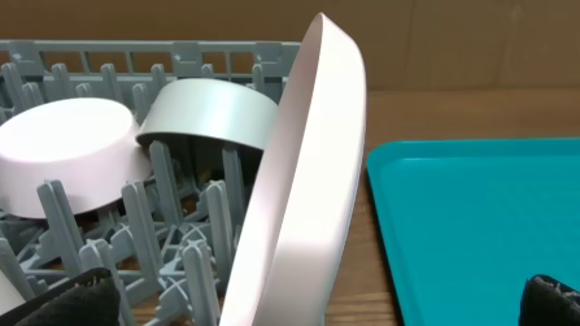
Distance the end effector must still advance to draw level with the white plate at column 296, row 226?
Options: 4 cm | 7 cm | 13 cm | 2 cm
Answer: 2 cm
